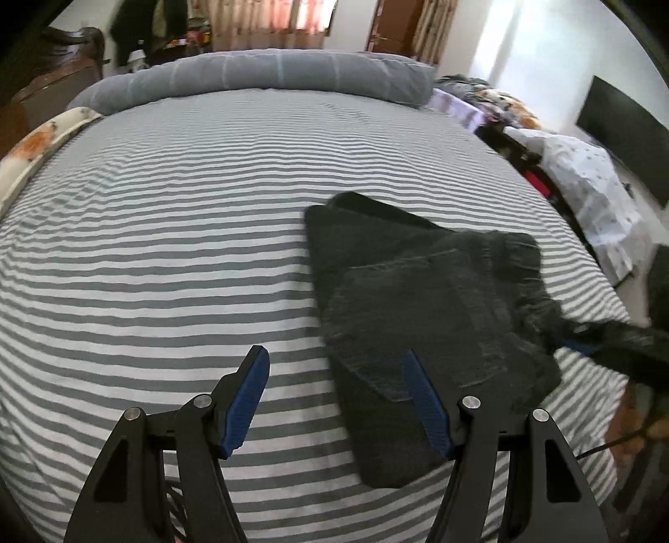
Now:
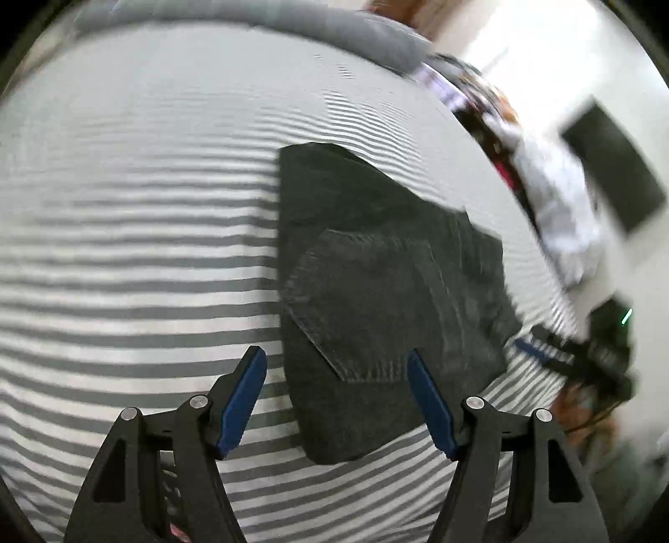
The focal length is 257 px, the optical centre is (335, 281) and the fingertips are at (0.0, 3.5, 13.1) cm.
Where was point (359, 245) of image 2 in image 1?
[383, 273]
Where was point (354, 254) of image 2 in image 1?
[379, 282]
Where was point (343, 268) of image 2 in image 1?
[370, 298]
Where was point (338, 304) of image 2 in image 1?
[370, 331]
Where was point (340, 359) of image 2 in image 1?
[381, 382]
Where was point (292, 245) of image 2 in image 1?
[322, 291]
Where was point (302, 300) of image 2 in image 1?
[338, 336]
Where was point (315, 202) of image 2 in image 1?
[341, 250]
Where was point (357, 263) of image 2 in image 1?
[383, 291]
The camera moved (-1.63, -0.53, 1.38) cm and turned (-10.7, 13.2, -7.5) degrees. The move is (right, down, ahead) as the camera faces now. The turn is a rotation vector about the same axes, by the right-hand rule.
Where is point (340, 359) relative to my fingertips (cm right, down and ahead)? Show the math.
Match in image 1: (381, 382)
Lens distortion: too large to triangulate
Depth ~ 16.1 cm
Right of the camera ~ 0.3 cm
Down from the camera ~ 5.1 cm
Offset = (right, down, depth) - fingertips = (0.3, 5.1, 16.1) - (0.0, 3.5, 13.1) = (0.3, 1.6, 3.0) cm
Between the fingers? no
